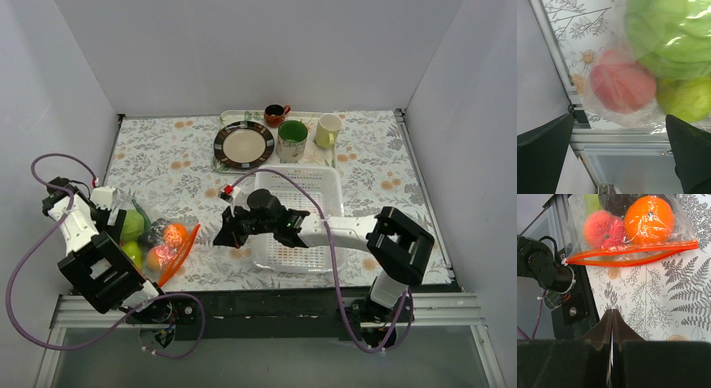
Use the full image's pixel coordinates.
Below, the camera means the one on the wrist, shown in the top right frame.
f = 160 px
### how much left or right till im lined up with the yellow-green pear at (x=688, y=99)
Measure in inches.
3 in right

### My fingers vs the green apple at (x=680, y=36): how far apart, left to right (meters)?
0.04 m right

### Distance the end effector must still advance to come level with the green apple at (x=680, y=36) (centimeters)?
2 cm

